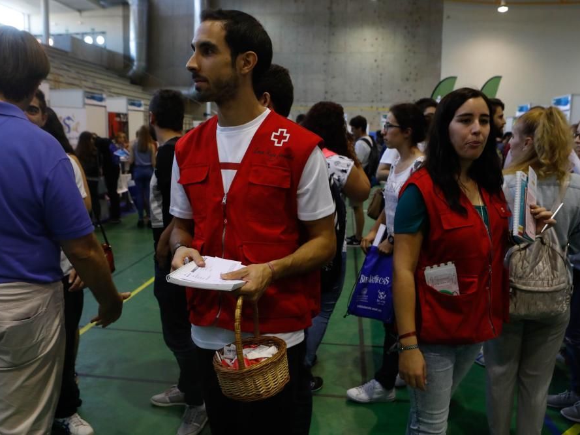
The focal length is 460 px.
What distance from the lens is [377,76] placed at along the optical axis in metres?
18.6

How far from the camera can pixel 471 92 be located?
1749 mm

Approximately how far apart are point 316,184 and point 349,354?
247 cm

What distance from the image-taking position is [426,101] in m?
4.58

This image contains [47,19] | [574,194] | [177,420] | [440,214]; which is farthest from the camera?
[47,19]

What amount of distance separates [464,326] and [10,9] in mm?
24777

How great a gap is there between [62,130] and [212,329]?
1.73m

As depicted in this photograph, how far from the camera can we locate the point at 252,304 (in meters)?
1.36

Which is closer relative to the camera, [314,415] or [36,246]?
[36,246]

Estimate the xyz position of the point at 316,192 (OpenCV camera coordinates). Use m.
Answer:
(0.08, -0.08, 1.45)

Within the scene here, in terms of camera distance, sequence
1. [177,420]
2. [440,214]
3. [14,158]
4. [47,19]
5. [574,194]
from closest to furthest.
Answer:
1. [14,158]
2. [440,214]
3. [574,194]
4. [177,420]
5. [47,19]

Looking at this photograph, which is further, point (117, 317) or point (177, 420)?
point (177, 420)

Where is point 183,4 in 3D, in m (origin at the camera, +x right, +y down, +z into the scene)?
(-4.52, -9.03, 19.58)

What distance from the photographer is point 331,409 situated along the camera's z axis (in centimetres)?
285

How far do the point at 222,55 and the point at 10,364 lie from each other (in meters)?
1.17

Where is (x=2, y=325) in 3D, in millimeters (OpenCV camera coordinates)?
(-873, 329, 1412)

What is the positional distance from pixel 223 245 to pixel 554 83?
779 inches

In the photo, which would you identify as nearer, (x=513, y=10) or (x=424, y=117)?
(x=424, y=117)

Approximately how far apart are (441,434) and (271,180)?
1191 mm

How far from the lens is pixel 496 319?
1.79m

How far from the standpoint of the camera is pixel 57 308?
1.60 m

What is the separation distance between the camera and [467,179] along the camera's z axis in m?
1.80

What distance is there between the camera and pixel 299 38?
18824 millimetres
